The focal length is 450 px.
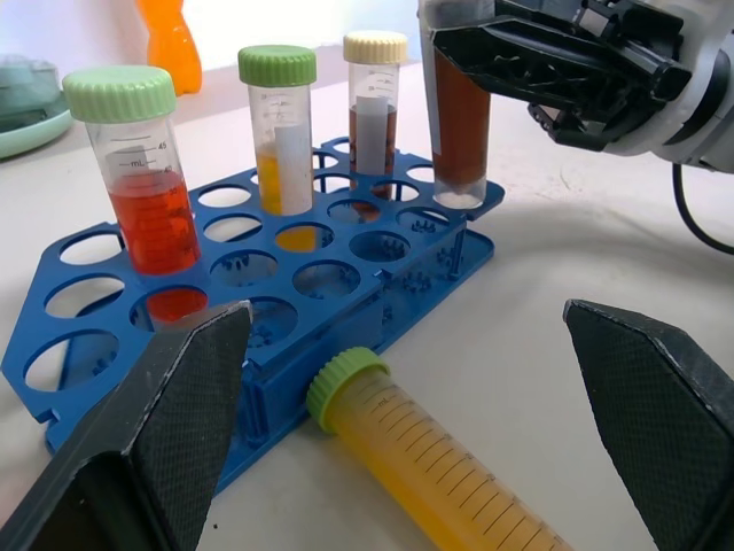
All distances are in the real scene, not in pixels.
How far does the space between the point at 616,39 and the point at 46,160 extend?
0.43 metres

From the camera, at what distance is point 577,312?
0.319 ft

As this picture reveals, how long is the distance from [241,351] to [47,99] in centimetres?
45.6

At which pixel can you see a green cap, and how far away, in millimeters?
(278, 68), 192 millimeters

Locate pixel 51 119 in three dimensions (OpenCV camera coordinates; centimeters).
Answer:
(-28.3, -13.9, 40.1)

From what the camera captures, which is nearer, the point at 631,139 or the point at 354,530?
the point at 354,530

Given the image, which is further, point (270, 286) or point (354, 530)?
point (270, 286)

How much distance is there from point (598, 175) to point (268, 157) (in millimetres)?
294

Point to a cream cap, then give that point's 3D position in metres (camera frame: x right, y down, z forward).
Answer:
(375,47), at (0.004, -0.120, 0.237)

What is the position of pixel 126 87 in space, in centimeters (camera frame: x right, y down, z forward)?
(-8.1, -6.3, 15.1)

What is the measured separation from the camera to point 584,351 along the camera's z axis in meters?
0.10

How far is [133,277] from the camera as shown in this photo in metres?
0.19

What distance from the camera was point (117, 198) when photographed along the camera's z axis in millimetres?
175

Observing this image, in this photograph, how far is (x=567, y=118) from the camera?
20.5cm

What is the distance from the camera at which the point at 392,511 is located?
0.509 ft

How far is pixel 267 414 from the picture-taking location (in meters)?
0.17

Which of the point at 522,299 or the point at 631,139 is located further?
the point at 522,299

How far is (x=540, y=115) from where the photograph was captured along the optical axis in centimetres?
22.3
